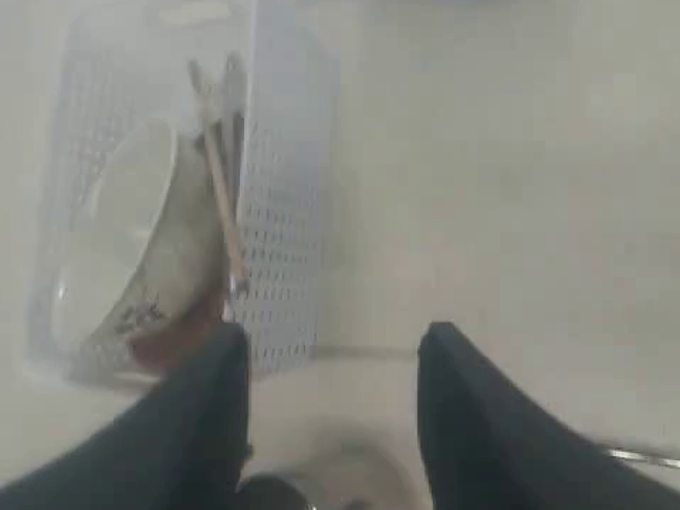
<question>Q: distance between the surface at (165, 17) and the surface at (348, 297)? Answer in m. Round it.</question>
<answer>0.20</answer>
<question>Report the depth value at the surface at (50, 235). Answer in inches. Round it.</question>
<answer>15</answer>
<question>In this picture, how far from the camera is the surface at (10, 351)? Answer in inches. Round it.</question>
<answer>14</answer>
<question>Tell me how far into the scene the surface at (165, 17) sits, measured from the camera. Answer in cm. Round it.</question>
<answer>41</answer>
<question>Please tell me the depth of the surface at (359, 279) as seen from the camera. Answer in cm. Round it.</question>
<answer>34</answer>
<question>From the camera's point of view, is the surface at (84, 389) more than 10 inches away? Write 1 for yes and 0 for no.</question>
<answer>1</answer>
